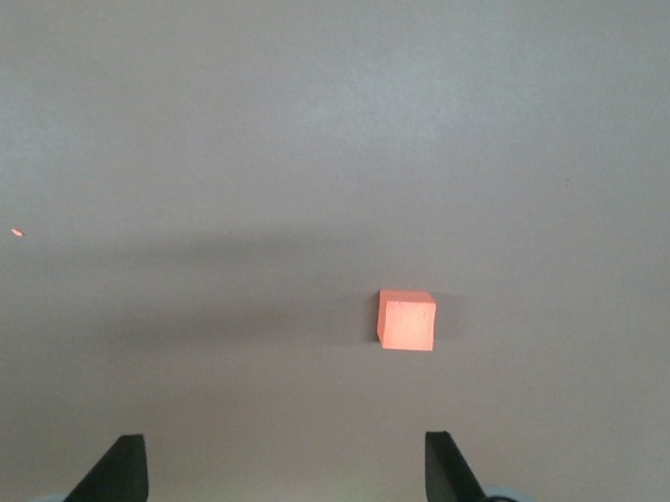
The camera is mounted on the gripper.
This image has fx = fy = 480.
viewer distance to the spot at (249, 408): 0.65 m
estimated depth of the spot at (118, 38): 0.56 m
the spot at (529, 387) distance from lens: 0.65 m
the spot at (453, 305) distance to camera: 0.63 m
the spot at (194, 449) camera depth: 0.66 m
estimated depth of the spot at (648, 396): 0.66 m
measured distance the spot at (194, 449) to the spot at (118, 38): 0.55 m
measured depth of the spot at (153, 501): 0.68 m
